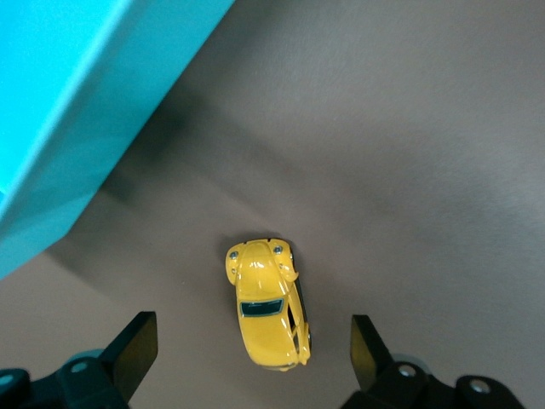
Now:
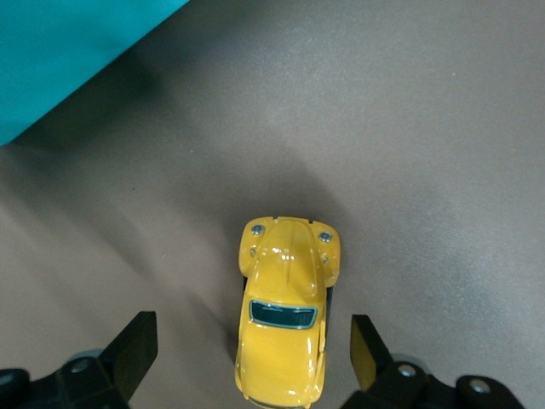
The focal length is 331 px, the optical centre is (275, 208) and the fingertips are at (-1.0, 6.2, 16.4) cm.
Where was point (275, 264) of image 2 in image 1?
[250, 275]
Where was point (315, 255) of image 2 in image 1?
[273, 264]
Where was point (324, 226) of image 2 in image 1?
[278, 241]
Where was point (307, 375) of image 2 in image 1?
[289, 342]
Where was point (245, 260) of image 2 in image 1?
[231, 276]
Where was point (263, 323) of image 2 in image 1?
[250, 316]
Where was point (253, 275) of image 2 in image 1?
[238, 285]
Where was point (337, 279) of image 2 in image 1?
[295, 274]
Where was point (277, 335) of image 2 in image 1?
[261, 322]
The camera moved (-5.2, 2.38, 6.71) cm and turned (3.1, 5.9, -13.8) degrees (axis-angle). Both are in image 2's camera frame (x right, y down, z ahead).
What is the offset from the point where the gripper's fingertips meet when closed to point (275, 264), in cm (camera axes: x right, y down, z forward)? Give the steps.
In image 1: (250, 275)
Lens distortion: small
With the camera's turn undone = (250, 275) rotated by (-3.1, -5.9, 13.8) degrees = (197, 283)
Disparity in x = 197 - 275 = -78 px
Pixels from centre = 197 - 275 = -78 px
Depth = (focal length · move right - pixels from centre · move ahead) / disparity = (331 · (-5.2) - (-78) · 6.71) / (-78) = (-1721.2 - (-523.38)) / (-78) = -1197.82 / (-78) = 15.4 cm
Right of the camera = (x - centre x) · depth / focal length = (275 - 275) · 15.4 / 331 = 0.0 cm
Down from the camera = (y - centre y) · depth / focal length = (264 - 208) · 15.4 / 331 = 2.6 cm
Offset = (right, down, depth) - fingertips = (0.0, 2.6, 15.4) - (-1.0, 6.2, 16.4) = (1.0, -3.6, -1.0) cm
Would the fingertips close on that exact spot? no
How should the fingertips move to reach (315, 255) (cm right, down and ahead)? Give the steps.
In image 1: (273, 264)
Lens distortion: small
With the camera's turn undone = (273, 264) rotated by (-3.1, -5.9, 13.8) degrees = (223, 277)
Disparity in x = 223 - 315 = -92 px
Pixels from centre = 223 - 275 = -52 px
Depth = (focal length · move right - pixels from centre · move ahead) / disparity = (331 · (-5.2) - (-52) · 6.71) / (-92) = (-1721.2 - (-348.92)) / (-92) = -1372.28 / (-92) = 14.9 cm
Right of the camera = (x - centre x) · depth / focal length = (315 - 275) · 14.9 / 331 = 1.8 cm
Down from the camera = (y - centre y) · depth / focal length = (255 - 208) · 14.9 / 331 = 2.1 cm
Offset = (right, down, depth) - fingertips = (1.8, 2.1, 14.9) - (-1.0, 6.2, 16.4) = (2.8, -4.1, -1.5) cm
Would the fingertips close on that exact spot? no
